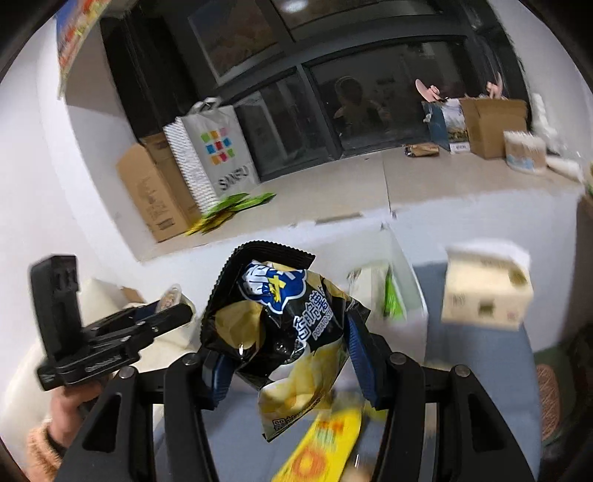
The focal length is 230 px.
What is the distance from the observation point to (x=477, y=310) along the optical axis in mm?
221

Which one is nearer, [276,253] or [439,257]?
[276,253]

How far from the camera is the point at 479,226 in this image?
30.1 cm

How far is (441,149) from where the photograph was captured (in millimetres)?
529

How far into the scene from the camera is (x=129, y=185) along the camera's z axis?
2.332 ft

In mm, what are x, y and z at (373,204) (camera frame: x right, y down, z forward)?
(148, -95, 388)

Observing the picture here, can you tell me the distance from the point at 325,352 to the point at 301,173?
0.837 m

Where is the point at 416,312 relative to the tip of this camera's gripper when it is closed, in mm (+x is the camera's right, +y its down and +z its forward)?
(114, 15, 56)

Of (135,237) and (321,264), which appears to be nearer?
(321,264)

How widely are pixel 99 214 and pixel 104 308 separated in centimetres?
54.8

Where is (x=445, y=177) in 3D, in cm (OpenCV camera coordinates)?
(31.5, -16.3, 37.2)

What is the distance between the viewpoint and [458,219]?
1.029 ft

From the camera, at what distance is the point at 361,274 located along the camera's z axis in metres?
0.357

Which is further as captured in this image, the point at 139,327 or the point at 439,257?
the point at 439,257

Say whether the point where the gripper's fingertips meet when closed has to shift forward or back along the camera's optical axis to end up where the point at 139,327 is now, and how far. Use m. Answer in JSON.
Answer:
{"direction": "forward", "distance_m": 0.020}

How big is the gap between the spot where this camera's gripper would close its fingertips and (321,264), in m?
0.277

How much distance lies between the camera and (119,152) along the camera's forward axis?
690 mm

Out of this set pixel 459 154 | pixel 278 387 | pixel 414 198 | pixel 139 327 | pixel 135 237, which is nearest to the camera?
pixel 278 387

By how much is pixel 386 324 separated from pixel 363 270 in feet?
0.606

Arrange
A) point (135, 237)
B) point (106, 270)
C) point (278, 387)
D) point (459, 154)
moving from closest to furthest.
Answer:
point (278, 387) → point (459, 154) → point (135, 237) → point (106, 270)

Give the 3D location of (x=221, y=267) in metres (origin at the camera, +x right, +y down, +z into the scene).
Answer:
(-0.190, 0.029, 0.591)

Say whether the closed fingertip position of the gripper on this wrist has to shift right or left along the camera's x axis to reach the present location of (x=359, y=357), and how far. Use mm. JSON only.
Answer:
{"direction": "right", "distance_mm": 27}

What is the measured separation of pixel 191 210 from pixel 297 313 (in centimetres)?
81.3

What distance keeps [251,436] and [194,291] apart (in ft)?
1.906

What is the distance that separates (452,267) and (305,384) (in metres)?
0.267

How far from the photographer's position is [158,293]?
864 mm

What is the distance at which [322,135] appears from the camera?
81.9cm
